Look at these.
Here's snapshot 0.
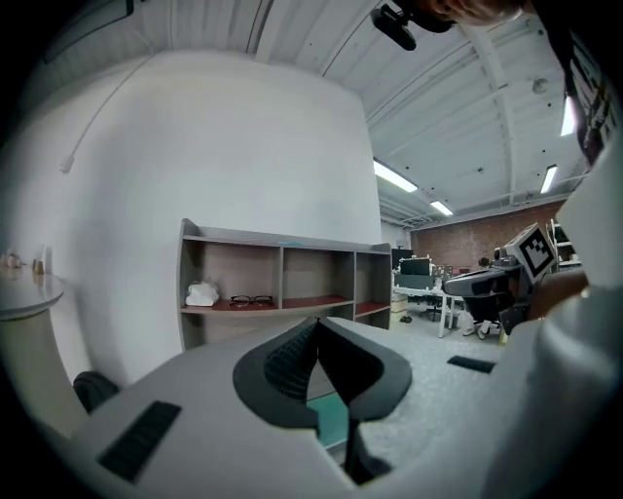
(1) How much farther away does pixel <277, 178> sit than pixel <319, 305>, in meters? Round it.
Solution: By about 0.11 meters.
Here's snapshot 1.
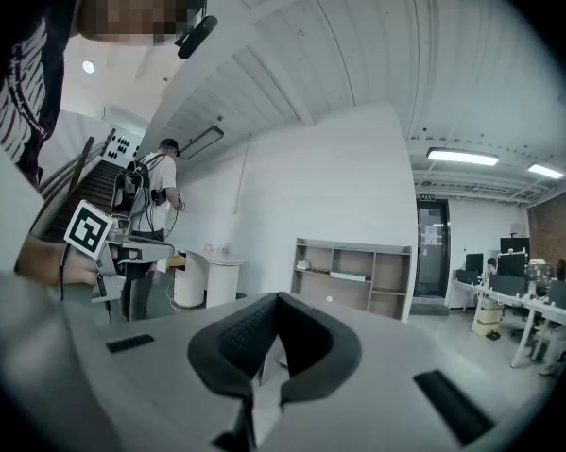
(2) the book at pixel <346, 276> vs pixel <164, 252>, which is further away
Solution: Probably the book at pixel <346, 276>.
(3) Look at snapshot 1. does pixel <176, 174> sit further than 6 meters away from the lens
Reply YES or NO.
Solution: NO
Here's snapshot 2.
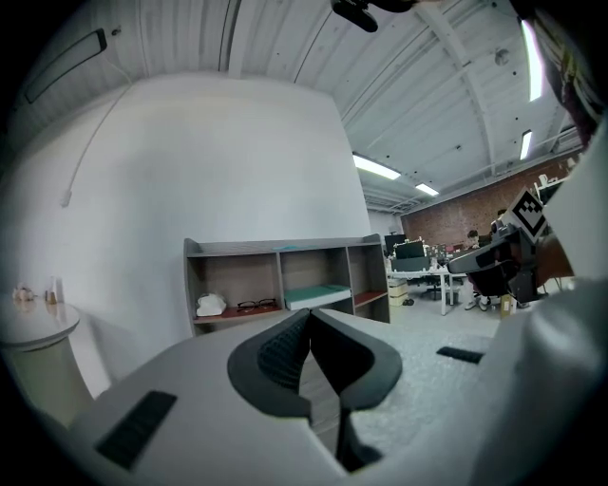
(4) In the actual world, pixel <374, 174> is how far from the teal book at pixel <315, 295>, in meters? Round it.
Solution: Estimated: 3.08 meters.
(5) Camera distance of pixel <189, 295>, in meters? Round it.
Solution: The camera is 0.36 meters from pixel <189, 295>.
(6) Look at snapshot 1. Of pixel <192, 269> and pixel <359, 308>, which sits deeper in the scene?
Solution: Probably pixel <192, 269>.
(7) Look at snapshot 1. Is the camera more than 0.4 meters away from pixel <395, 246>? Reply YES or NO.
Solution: YES
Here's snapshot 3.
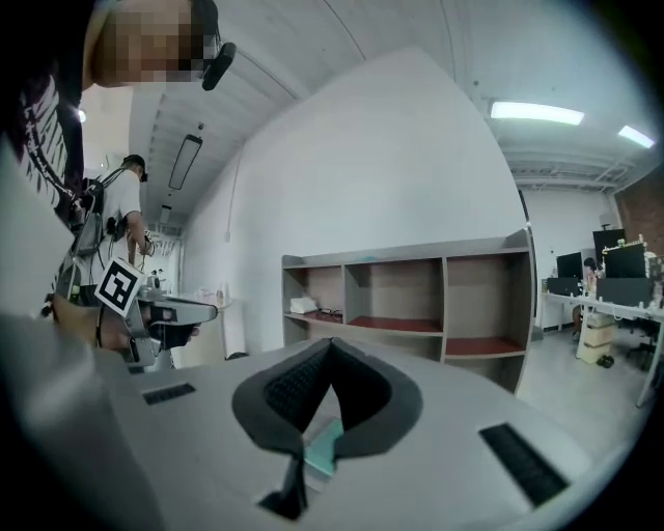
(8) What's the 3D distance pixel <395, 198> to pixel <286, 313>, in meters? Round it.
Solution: Approximately 0.67 meters.
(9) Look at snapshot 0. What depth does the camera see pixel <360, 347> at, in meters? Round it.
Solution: That's 0.06 meters.
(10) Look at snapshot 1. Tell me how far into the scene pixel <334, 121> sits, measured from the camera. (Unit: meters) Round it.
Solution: It's 1.34 meters away.
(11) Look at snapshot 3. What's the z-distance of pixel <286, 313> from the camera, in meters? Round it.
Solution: It's 0.67 meters away.
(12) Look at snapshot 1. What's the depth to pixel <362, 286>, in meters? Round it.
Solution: It's about 1.00 meters away.
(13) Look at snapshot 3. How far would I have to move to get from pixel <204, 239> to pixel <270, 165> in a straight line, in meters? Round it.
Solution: 1.60 meters
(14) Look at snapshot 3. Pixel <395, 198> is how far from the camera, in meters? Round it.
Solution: Roughly 0.56 meters.
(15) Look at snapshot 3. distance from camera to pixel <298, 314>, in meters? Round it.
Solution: Close to 0.65 meters.
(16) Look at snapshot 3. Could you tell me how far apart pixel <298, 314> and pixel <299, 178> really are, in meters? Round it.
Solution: Roughly 0.76 meters.
